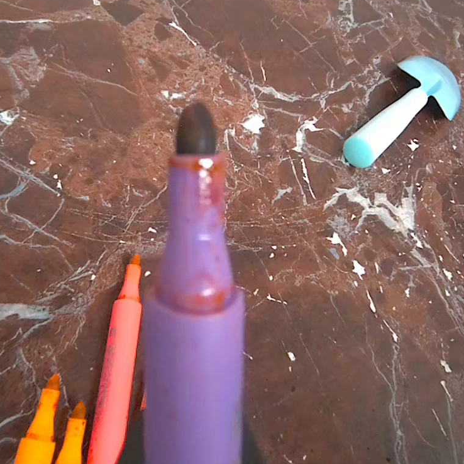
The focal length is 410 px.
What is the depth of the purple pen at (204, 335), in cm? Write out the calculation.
Real span ≈ 1.4 cm
Endpoints: (143, 335), (243, 335)
Span in the image = 243 − 143 = 100 px
Distance from the camera = focal length × real span ÷ span in the image = 410 × 1.4 ÷ 100 = 5.7 cm
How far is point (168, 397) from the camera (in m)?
0.06
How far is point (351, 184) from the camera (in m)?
0.32
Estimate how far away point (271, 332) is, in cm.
24.8
